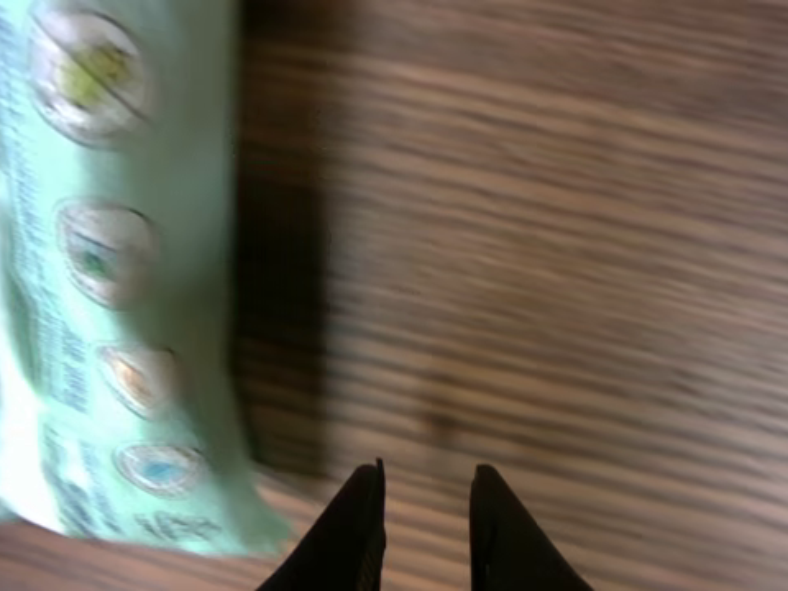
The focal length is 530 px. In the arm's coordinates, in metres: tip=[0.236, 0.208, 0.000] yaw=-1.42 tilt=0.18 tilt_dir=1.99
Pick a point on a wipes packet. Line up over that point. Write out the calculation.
Wipes packet: pixel (73, 421)
Going straight down, the gripper lands at: (437, 441)
Gap right in the image ~ -0.067 m
Gap up in the image ~ 0.008 m
Image right, in the arm's axes = (cos(yaw), sin(yaw)) = (cos(-1.42), sin(-1.42)) = (0.150, -0.989)
Image up, in the arm's axes = (-sin(yaw), cos(yaw)) = (0.989, 0.150)
Move = gap right * image right + gap up * image up = -0.067 * (0.150, -0.989) + 0.008 * (0.989, 0.150) = (-0.002, 0.067) m
Target = tip + move = (0.236, 0.208) + (-0.002, 0.067) = (0.234, 0.275) m
Distance to move = sqrt((-0.002)**2 + 0.067**2) = 0.067 m
Lined up before the move (within 0.02 m)? 0.067 >= 0.02, so no
